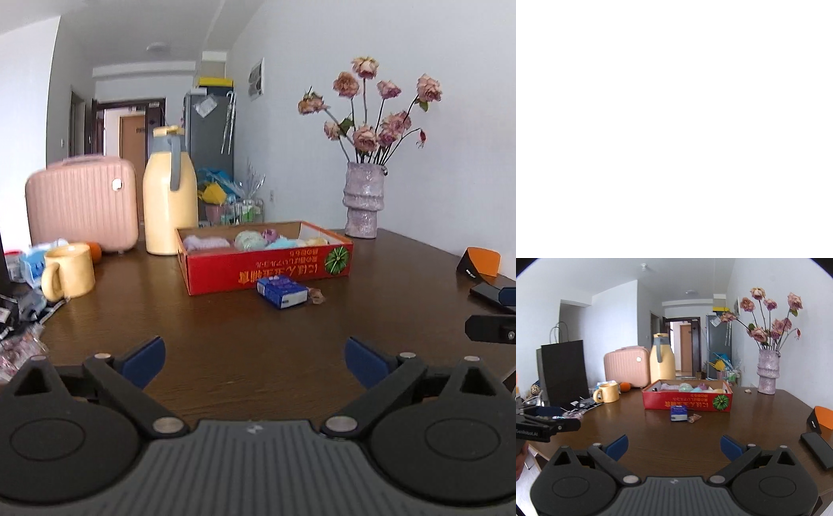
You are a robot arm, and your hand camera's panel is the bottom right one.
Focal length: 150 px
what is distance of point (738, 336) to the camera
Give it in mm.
~2310 mm.
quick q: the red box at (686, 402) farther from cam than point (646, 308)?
No.
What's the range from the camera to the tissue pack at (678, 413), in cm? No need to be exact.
~45 cm.
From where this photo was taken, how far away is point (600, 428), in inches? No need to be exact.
~17 in.
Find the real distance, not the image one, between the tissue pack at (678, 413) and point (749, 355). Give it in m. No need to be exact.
~1.71 m.
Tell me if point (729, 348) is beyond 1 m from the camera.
Yes.
